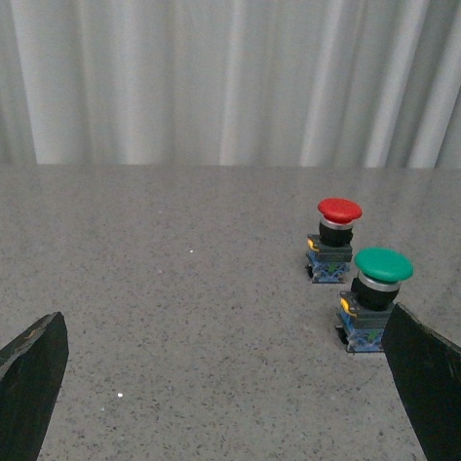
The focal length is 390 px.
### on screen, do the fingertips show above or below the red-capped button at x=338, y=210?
below

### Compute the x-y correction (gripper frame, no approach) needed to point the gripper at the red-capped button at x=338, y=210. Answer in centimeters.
12.9 centimeters to the right, then 8.0 centimeters down

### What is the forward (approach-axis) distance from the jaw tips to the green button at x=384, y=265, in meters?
0.146 meters

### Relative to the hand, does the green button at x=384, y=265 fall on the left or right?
right

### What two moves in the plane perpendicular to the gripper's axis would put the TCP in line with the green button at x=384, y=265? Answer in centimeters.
13.1 centimeters to the right, then 8.1 centimeters down

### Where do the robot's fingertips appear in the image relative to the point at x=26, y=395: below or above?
above

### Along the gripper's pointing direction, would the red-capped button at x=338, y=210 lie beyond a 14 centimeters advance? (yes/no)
yes

